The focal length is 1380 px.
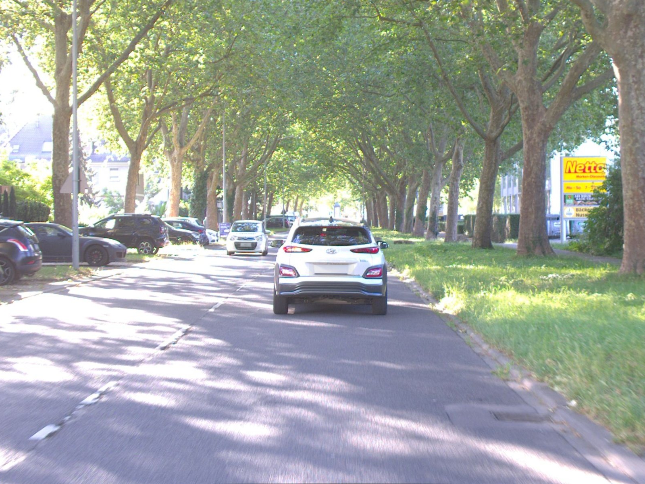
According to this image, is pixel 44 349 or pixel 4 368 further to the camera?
pixel 44 349

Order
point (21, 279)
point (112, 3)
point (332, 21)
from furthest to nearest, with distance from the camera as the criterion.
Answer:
point (332, 21) → point (112, 3) → point (21, 279)

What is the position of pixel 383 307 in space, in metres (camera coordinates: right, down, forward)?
(0.93, 1.01, 21.30)

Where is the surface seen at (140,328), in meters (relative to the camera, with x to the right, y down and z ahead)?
(-2.54, 1.19, 19.27)

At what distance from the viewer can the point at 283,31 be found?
66.9m

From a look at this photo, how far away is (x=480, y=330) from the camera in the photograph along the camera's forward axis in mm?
19065

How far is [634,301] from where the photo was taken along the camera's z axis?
21561 mm

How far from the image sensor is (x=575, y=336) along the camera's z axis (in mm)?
15286

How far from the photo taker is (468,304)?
75.3 feet

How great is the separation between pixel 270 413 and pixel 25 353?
524 cm

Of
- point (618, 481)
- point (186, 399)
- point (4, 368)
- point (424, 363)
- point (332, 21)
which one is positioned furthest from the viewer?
point (332, 21)

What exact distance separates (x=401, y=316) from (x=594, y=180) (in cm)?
5200

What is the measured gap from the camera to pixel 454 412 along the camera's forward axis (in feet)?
37.9

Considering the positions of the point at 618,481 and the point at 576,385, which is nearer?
the point at 618,481

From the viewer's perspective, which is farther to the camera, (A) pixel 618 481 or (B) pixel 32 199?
(B) pixel 32 199

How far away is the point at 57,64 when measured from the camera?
5492 centimetres

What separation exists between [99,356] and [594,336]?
18.2 feet

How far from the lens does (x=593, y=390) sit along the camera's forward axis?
38.1ft

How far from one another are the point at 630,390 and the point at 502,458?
103 inches

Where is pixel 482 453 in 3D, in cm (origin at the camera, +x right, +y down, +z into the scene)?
(110, 144, 946)

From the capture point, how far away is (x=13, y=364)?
47.7 feet

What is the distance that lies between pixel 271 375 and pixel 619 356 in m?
3.49

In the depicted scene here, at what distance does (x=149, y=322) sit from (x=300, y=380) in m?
6.86
